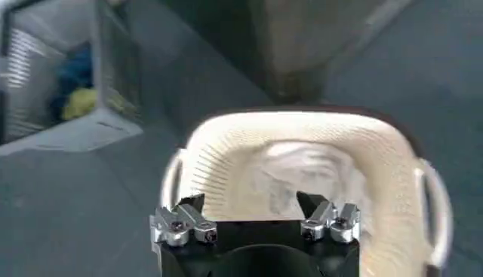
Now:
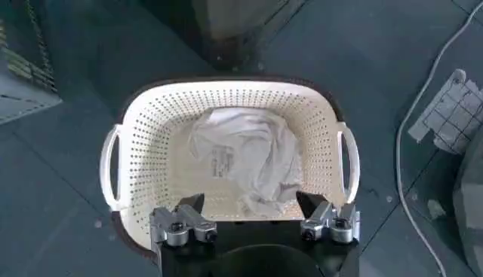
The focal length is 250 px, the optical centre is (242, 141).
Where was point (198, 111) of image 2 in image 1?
[260, 143]
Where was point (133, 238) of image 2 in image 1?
hidden
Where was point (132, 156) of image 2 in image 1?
[193, 182]
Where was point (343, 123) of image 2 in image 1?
[424, 160]
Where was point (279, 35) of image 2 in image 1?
[347, 71]
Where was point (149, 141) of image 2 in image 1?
[210, 170]
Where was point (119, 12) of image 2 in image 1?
[198, 56]
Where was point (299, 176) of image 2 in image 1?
[369, 222]
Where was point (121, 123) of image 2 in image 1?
[185, 147]
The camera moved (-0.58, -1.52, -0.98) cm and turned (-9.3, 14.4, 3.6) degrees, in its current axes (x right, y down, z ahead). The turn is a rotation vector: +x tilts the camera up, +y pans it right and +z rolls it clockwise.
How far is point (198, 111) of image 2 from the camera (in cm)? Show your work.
Match in image 1: (260, 143)
Lens distortion: small
With the camera's turn undone = (260, 143) rotated by (9.3, -14.4, -3.6) degrees = (195, 103)
Parallax in y = 103 - 111 = -8 px, too small to triangulate
Depth: about 52.4 cm
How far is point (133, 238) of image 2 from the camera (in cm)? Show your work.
Match in image 1: hidden, so can't triangulate
Depth: about 40.3 cm
